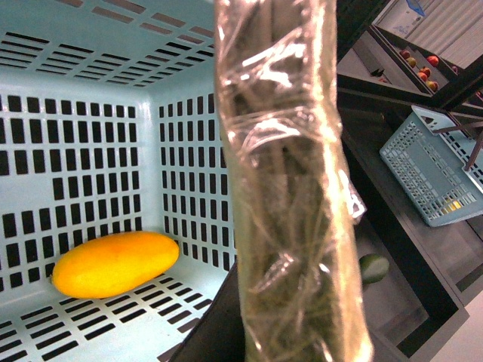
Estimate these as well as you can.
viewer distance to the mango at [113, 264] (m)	0.290
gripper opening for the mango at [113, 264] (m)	0.059
